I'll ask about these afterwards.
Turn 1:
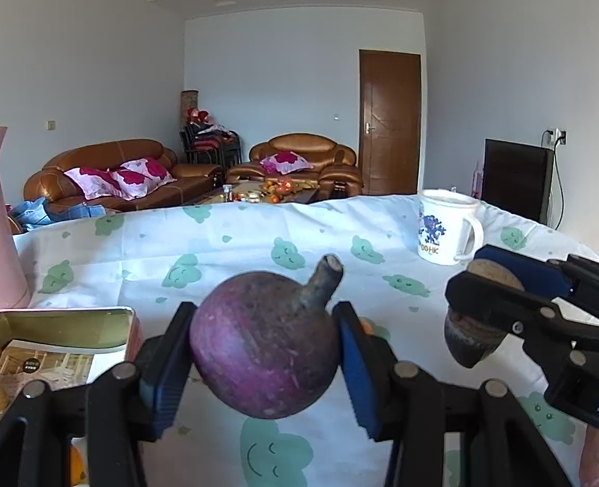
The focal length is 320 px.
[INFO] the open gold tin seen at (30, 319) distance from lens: 7.8 inches
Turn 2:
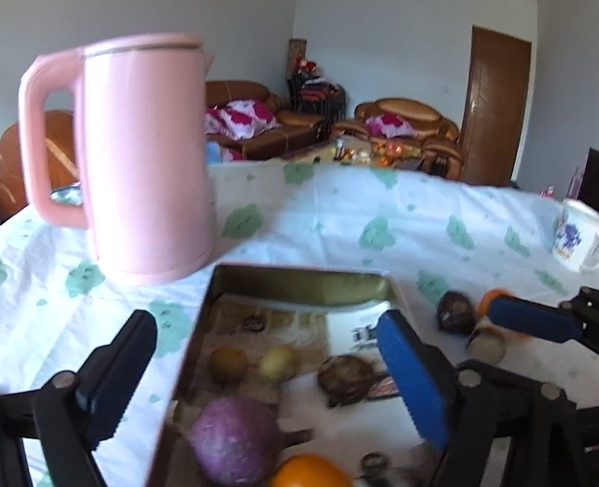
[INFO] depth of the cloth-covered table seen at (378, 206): 17.4 inches
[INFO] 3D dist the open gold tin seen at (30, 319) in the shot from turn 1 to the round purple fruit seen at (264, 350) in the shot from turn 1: 10.0 inches
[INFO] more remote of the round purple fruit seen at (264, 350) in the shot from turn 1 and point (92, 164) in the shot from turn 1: Point (92, 164) in the shot from turn 1
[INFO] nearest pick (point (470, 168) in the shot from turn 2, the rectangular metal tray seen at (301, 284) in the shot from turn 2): The rectangular metal tray seen at (301, 284) in the shot from turn 2
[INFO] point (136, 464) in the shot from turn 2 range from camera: 5.4 inches
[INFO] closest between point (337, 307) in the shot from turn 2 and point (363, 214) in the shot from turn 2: Point (337, 307) in the shot from turn 2
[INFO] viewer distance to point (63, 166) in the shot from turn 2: 34.8 inches
